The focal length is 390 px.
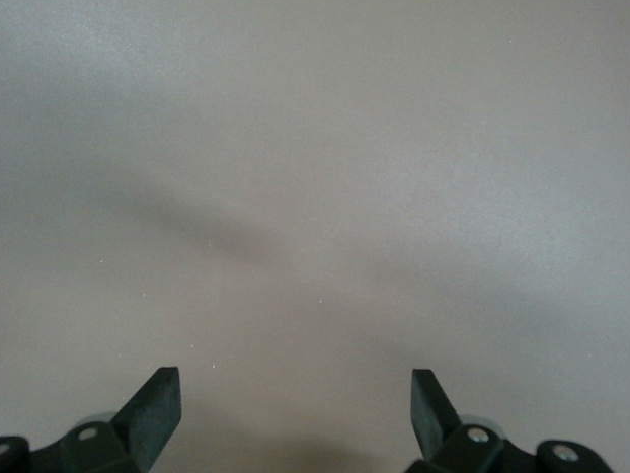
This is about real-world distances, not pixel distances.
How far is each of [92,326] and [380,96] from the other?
300 mm

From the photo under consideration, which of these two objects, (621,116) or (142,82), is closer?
(142,82)

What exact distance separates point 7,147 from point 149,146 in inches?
4.13

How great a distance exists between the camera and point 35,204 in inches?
12.05

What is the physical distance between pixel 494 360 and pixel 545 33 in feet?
0.897

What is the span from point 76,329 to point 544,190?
0.407 meters

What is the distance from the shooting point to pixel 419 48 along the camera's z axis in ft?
0.972

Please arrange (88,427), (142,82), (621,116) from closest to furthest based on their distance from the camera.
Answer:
(88,427) → (142,82) → (621,116)

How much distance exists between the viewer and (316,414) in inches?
13.93

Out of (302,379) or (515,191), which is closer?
(515,191)

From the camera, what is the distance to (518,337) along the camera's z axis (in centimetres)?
34.8

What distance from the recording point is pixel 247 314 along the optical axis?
33.2 cm

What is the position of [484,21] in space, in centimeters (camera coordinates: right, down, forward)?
(12.8, -16.2, 29.5)

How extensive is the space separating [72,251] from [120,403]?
0.140 m

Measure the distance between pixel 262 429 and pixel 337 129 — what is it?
272 mm

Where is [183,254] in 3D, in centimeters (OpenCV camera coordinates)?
(-10.6, 1.5, 31.9)

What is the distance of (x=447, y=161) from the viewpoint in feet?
1.030

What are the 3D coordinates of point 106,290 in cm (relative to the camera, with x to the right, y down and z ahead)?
(-17.1, 4.4, 32.2)

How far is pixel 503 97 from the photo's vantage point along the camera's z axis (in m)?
0.306

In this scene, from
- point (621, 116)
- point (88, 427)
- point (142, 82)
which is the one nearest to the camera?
point (88, 427)

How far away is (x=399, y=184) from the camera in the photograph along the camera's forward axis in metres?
0.316

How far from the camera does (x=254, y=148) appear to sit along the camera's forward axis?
1.002ft

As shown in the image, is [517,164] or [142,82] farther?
[517,164]
